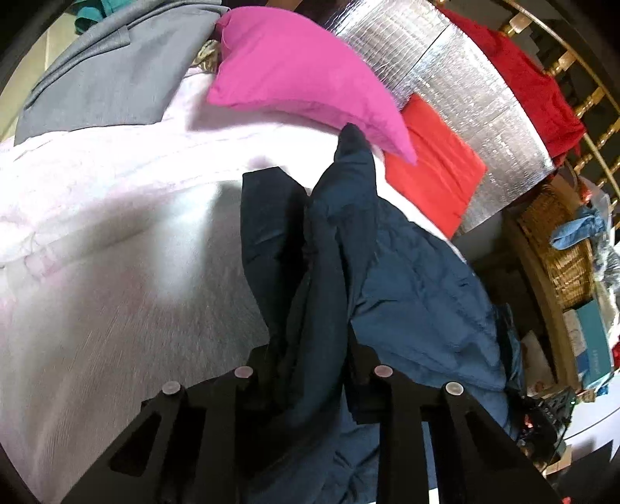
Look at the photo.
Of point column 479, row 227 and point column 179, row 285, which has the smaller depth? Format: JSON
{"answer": "point column 179, row 285"}

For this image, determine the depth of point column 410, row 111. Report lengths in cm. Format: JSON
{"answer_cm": 62.3}

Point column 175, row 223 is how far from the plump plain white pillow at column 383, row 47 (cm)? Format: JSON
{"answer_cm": null}

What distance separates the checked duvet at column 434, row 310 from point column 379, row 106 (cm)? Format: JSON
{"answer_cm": null}

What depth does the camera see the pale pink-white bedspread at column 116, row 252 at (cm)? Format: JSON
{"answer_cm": 14.4}

